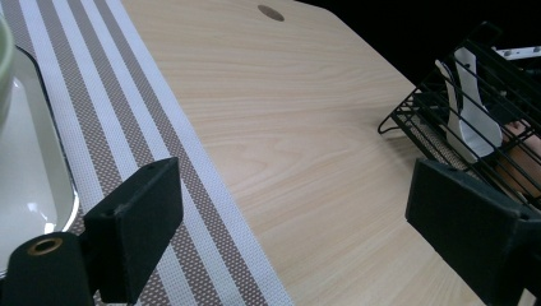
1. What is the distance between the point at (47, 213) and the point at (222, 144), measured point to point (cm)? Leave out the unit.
11.5
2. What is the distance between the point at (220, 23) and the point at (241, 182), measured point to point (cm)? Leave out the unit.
25.0
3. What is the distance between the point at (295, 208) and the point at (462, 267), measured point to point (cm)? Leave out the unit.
13.5
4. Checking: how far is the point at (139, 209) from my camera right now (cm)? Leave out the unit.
6.9
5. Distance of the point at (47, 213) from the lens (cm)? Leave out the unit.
13.3
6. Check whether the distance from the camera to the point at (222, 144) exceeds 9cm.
Yes.
